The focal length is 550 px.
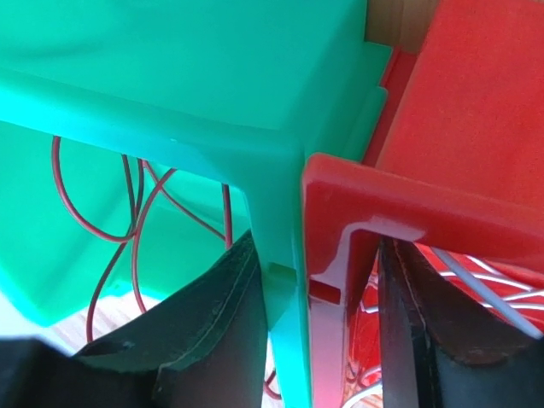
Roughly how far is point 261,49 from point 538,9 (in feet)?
0.221

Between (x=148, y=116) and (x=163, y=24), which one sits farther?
(x=163, y=24)

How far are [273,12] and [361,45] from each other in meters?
0.032

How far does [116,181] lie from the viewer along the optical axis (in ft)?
0.814

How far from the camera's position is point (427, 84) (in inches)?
4.67

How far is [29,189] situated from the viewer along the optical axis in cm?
21.6

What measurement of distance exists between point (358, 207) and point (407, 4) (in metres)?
0.073

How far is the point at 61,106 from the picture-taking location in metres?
0.108

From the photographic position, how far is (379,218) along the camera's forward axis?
0.099 meters

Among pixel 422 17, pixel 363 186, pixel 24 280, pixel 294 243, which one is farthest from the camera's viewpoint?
pixel 24 280

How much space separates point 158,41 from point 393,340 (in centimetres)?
8.5

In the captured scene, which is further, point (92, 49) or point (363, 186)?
point (92, 49)

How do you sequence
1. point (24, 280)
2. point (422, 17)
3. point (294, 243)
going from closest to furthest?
point (294, 243) < point (422, 17) < point (24, 280)

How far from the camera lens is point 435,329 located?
0.252 ft

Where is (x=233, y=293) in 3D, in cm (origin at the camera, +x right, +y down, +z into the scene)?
(-0.6, 1.5, 9.8)

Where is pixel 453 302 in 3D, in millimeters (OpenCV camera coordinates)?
(30, 16, 89)

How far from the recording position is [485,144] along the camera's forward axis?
10.8cm

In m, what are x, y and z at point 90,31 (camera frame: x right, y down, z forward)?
(-0.042, -0.040, 0.130)

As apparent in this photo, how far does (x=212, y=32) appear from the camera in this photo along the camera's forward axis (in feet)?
0.417

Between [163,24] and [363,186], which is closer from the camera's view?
[363,186]

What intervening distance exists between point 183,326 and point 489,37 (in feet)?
0.308

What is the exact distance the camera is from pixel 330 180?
0.319 feet

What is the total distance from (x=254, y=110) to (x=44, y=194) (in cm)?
14.3
